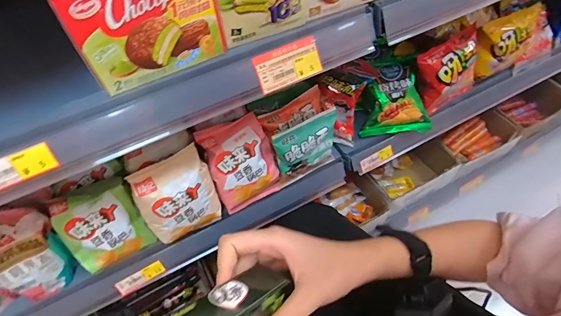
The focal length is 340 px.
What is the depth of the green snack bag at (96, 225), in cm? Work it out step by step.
Edge pixels: (63, 242), (135, 205)
True size ≈ 10.8 cm
Size in pixels = √((135 - 63)² + (242 - 205)²) = 81 px
Depth = focal length · true size / size in pixels = 340 · 10.8 / 81 = 45.3 cm
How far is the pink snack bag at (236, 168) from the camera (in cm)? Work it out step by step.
Edge pixels: (221, 124), (255, 201)
True size ≈ 12.3 cm
Size in pixels = √((255 - 221)² + (201 - 124)²) = 84 px
Depth = focal length · true size / size in pixels = 340 · 12.3 / 84 = 49.8 cm
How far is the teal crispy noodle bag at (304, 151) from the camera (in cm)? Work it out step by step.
Edge pixels: (271, 144), (336, 112)
True size ≈ 10.9 cm
Size in pixels = √((336 - 271)² + (144 - 112)²) = 72 px
Depth = focal length · true size / size in pixels = 340 · 10.9 / 72 = 51.5 cm
